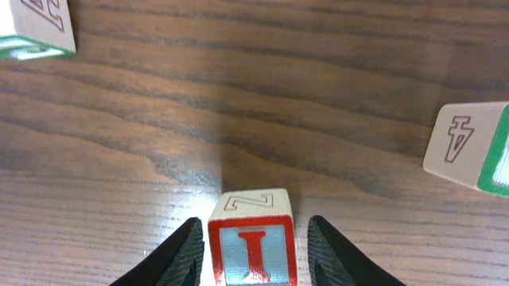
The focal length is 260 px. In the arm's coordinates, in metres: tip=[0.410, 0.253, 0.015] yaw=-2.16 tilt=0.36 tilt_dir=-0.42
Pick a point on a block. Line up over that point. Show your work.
Block: at (251, 221)
Spot straight below the gripper: (251, 236)
Error right in the image ≈ 0.001 m
Error up in the image ≈ 0.008 m
Image right, in the arm's axes = (cos(yaw), sin(yaw)) = (cos(-2.16), sin(-2.16)) = (-0.556, -0.831)
Image up, in the arm's axes = (-sin(yaw), cos(yaw)) = (0.831, -0.556)
Move = error right * image right + error up * image up = 0.001 * (-0.556, -0.831) + 0.008 * (0.831, -0.556) = (0.006, -0.005) m
Target = tip + move = (0.410, 0.253) + (0.006, -0.005) = (0.416, 0.248) m
Distance to move = sqrt(0.006^2 + (-0.005)^2) = 0.008 m
Lined up before the move (within 0.02 m)? 0.008 < 0.02, so yes
